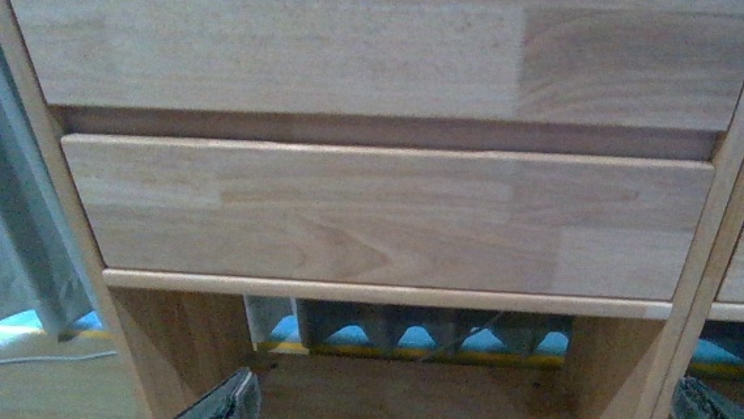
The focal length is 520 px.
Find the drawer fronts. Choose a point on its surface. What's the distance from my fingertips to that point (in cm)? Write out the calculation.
Where the fingertips would meet: pixel (463, 392), depth ≈ 10.2 cm
Drawer fronts: pixel (391, 216), depth ≈ 42.1 cm
Ahead = object depth − fingertip depth = 42.1 − 10.2 = 31.9 cm
Right of the fingertips ≈ -3.0 cm
Down from the fingertips ≈ -7.4 cm
Total distance = √(ahead² + right² + down²) = √(31.9² + (-3.0)² + (-7.4)²) = 32.9 cm
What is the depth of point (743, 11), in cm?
32.9
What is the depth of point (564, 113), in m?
0.36
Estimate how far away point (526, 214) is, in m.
0.41
